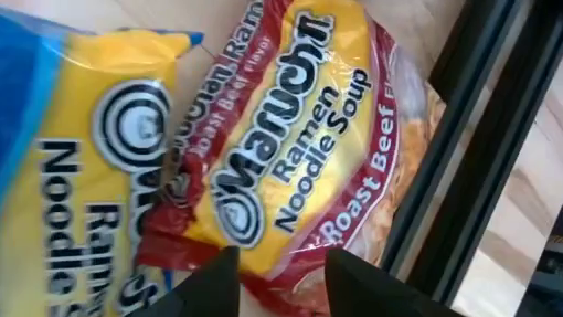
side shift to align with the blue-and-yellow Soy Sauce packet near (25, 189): 6.2cm left.
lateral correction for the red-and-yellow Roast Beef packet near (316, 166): Right.
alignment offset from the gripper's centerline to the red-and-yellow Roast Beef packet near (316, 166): 1.5cm right, 2.3cm up.
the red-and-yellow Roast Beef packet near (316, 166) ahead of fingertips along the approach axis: 2.6cm.
